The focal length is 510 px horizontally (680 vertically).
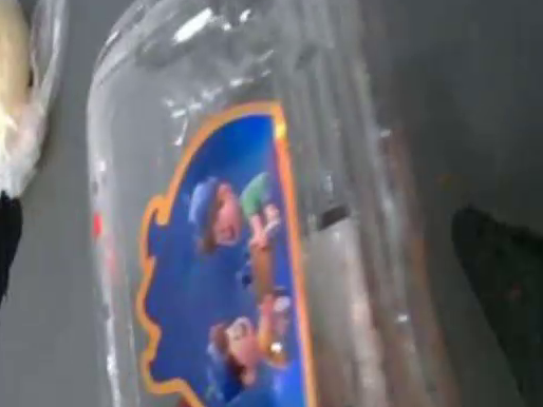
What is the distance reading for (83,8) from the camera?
0.777 feet

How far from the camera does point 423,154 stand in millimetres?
146

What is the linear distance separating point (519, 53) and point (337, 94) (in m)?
0.047

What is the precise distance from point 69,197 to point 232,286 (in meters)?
0.130

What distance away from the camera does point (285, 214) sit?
12.6 cm

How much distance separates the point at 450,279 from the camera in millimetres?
139

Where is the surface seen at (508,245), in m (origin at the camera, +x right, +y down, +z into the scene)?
(0.044, 0.006, 0.105)

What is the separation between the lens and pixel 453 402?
0.443 feet

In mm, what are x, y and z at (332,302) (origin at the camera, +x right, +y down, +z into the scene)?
(13, 17, 120)

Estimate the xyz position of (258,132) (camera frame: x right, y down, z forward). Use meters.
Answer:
(-0.004, -0.014, 0.134)

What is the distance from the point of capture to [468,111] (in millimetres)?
141

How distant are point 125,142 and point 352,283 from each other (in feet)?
0.272

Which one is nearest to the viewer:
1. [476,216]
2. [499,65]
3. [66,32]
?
[476,216]

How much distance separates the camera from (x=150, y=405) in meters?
0.143

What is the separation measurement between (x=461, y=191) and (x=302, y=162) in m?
0.043

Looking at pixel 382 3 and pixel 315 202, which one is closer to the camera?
pixel 315 202

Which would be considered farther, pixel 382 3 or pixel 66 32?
pixel 66 32

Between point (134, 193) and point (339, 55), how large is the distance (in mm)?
70

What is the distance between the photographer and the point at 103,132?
0.169 metres

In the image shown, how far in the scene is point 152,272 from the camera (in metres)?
0.147

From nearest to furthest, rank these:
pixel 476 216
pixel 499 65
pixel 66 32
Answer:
1. pixel 476 216
2. pixel 499 65
3. pixel 66 32
